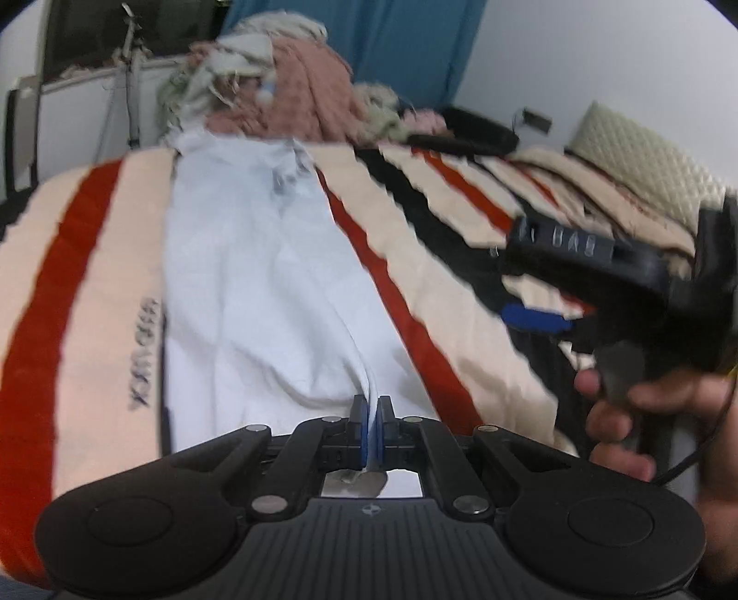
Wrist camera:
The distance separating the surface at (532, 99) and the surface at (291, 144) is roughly 152.2 cm.
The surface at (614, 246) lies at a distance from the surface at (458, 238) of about 48.3 cm.
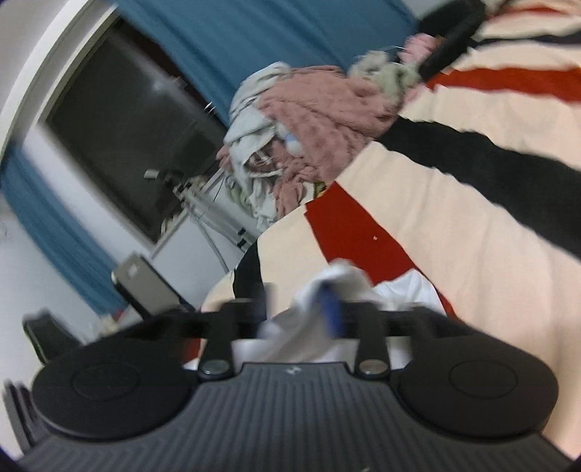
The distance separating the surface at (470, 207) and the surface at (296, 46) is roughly 151.1 cm.
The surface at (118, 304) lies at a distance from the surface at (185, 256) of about 69.6 cm.
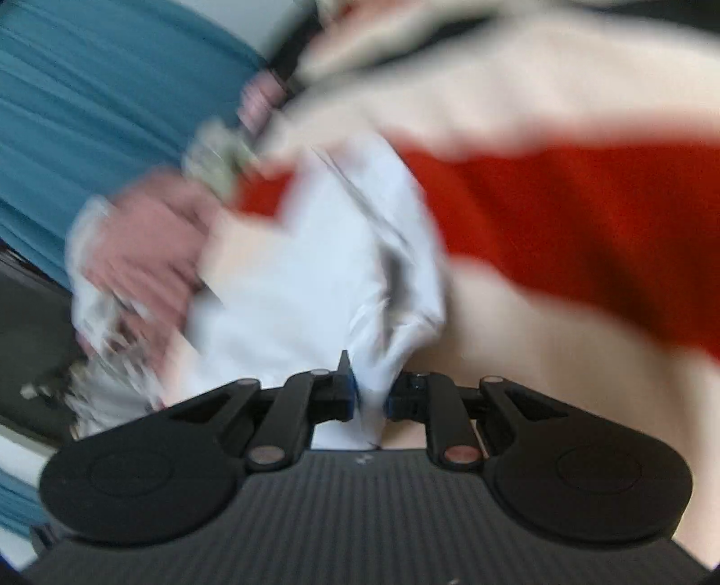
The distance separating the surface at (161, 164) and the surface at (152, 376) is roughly 91.6 cm.
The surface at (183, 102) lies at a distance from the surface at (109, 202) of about 66.1 cm.
